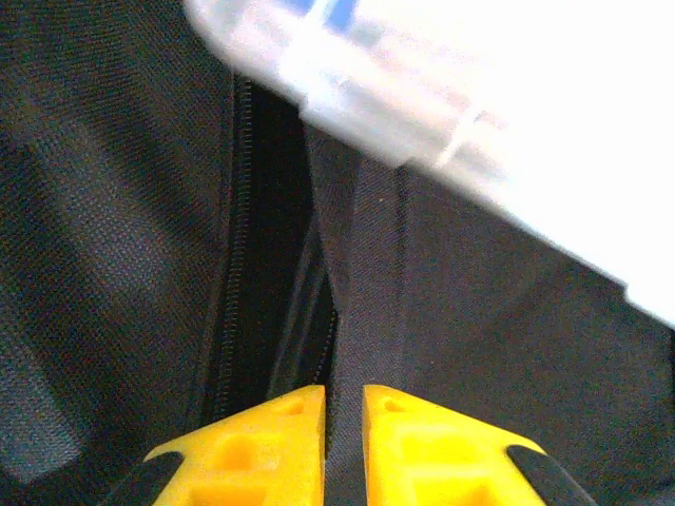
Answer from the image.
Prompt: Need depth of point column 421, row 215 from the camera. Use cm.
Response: Estimated at 15.2 centimeters.

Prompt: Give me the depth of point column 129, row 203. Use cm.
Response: The depth is 10.4 centimeters.

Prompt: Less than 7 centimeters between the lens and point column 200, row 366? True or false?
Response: False.

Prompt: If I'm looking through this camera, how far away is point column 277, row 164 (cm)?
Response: Estimated at 12.1 centimeters.

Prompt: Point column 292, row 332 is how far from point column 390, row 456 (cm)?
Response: 6.4 centimeters

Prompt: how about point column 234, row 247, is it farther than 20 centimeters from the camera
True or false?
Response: False.

